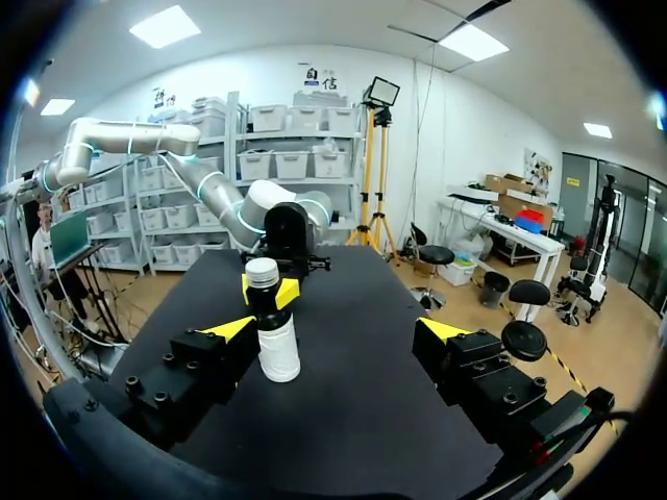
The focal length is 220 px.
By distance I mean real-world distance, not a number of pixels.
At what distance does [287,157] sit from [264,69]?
4.105 feet

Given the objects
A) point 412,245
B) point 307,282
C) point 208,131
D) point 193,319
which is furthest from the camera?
point 412,245

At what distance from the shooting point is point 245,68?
5.377 feet

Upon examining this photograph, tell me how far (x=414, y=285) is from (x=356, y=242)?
28.50 inches

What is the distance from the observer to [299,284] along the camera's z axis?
0.290 m

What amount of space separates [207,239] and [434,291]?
7.253ft

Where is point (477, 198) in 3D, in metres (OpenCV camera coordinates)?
(1.366, -0.474, 1.810)

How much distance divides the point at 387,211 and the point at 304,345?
2.288 metres

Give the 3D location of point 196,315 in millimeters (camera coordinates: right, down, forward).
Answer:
(-336, 162, 422)

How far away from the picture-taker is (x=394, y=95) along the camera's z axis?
4.640ft

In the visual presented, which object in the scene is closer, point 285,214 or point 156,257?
point 285,214

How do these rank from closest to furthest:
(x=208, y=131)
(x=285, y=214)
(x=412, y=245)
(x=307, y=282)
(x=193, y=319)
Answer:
(x=285, y=214) < (x=193, y=319) < (x=307, y=282) < (x=208, y=131) < (x=412, y=245)

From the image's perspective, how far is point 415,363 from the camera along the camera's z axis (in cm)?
33.5

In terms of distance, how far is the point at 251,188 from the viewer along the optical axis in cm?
46.1

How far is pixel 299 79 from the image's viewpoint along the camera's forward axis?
1815 millimetres

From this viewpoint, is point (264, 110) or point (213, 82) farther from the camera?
point (213, 82)

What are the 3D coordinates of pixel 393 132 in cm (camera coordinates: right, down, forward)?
(60.8, -126.7, 215.8)

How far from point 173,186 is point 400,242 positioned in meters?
2.629

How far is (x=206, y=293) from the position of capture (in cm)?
51.1

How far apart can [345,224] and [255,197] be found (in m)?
1.603

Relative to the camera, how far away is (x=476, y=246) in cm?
238.0

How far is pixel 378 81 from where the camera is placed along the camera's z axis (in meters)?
1.276
